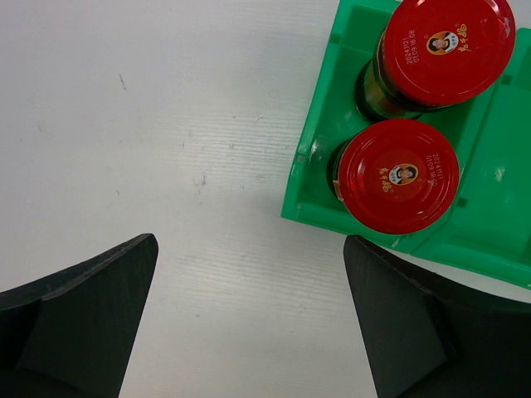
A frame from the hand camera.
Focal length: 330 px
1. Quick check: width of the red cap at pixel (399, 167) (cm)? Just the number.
6.5
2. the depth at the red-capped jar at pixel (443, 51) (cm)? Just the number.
17.1
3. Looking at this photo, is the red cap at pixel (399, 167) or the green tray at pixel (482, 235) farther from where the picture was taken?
green tray
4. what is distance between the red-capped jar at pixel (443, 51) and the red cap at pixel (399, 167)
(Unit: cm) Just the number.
6.5
